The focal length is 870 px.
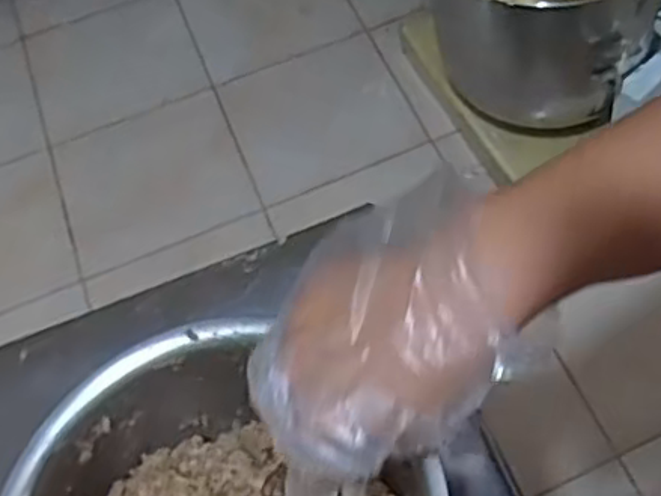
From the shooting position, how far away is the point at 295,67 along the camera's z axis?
5.346ft

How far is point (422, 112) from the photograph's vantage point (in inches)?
60.29

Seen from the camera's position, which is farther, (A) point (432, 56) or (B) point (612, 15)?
(A) point (432, 56)

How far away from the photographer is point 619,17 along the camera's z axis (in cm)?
109.6

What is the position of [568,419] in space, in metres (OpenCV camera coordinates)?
(0.311, 0.224, 1.124)

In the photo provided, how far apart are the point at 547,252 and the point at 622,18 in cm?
91.1

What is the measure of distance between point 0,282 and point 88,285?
0.129m

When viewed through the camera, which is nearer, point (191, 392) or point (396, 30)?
point (191, 392)

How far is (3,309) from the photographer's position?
1.416 m

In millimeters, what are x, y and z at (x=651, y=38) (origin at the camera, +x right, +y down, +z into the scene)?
(441, -289, 1152)

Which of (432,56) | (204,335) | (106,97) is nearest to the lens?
(204,335)

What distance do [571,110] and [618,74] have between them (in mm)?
109

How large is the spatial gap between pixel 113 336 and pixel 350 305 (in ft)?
0.852

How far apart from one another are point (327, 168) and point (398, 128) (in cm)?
14.3

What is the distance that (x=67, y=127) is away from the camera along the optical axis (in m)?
1.696

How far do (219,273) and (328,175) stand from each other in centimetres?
102.7

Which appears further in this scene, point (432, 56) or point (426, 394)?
point (432, 56)

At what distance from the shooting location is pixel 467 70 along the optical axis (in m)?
1.189

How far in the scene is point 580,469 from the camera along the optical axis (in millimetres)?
1139

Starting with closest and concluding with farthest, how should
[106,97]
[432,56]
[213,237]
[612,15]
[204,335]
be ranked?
[204,335] → [612,15] → [213,237] → [432,56] → [106,97]

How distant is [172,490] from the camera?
42.8 cm

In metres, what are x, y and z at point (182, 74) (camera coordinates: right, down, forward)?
(-0.272, -0.325, 1.671)

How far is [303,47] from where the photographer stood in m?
1.639
